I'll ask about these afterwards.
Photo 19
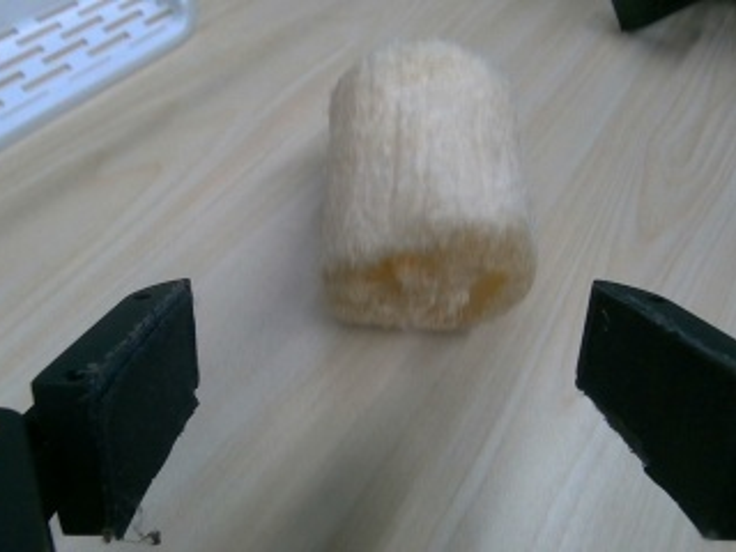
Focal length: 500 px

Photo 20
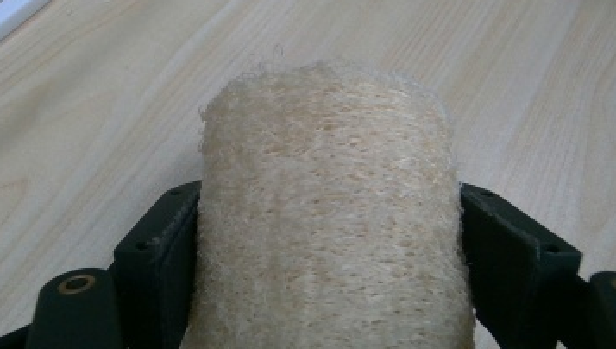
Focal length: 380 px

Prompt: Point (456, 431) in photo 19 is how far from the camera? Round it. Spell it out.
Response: fifteen centimetres

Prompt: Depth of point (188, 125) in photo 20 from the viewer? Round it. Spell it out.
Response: thirteen centimetres

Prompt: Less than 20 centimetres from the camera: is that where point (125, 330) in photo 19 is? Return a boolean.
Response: true

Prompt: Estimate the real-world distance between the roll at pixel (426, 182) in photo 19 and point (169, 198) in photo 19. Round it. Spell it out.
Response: eleven centimetres

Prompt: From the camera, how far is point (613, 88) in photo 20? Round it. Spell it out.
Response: sixteen centimetres

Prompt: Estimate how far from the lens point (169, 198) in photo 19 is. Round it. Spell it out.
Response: eighteen centimetres

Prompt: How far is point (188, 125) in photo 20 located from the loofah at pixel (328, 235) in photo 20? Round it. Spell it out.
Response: nine centimetres

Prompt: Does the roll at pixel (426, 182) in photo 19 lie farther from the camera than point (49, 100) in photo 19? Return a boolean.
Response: false

